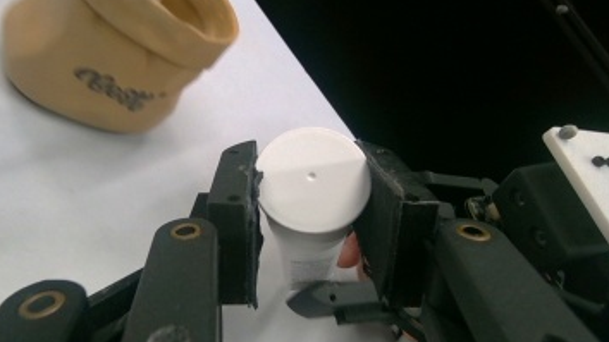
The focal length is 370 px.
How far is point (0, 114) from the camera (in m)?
0.158
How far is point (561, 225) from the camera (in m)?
0.159
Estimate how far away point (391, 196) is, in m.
0.082
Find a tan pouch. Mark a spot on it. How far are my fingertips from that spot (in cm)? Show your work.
Where the fingertips would meet: pixel (299, 175), depth ≈ 11.2 cm
Tan pouch: pixel (107, 50), depth ≈ 15.1 cm
Ahead = object depth − fingertip depth = 15.1 − 11.2 = 3.9 cm
Right of the fingertips ≈ -7.4 cm
Down from the fingertips ≈ -5.0 cm
Straight-line distance = √(ahead² + right² + down²) = √(3.9² + (-7.4)² + (-5.0)²) = 9.7 cm
